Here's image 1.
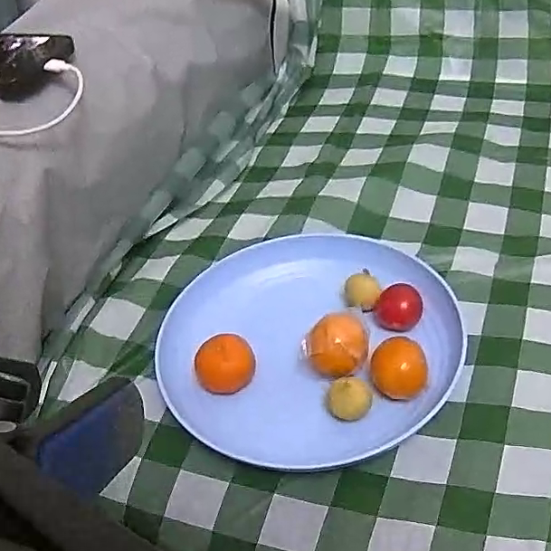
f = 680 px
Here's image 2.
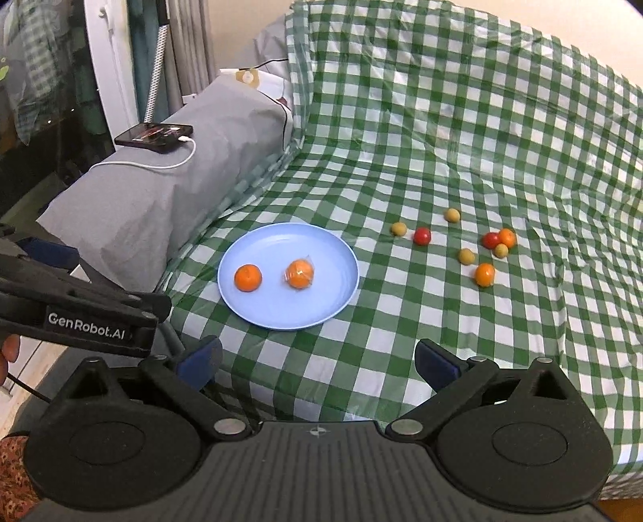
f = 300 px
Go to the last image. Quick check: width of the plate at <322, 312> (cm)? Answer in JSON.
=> {"value_cm": 19.8}
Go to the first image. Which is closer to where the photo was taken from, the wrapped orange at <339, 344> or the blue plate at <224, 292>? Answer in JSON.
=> {"value": "wrapped orange"}
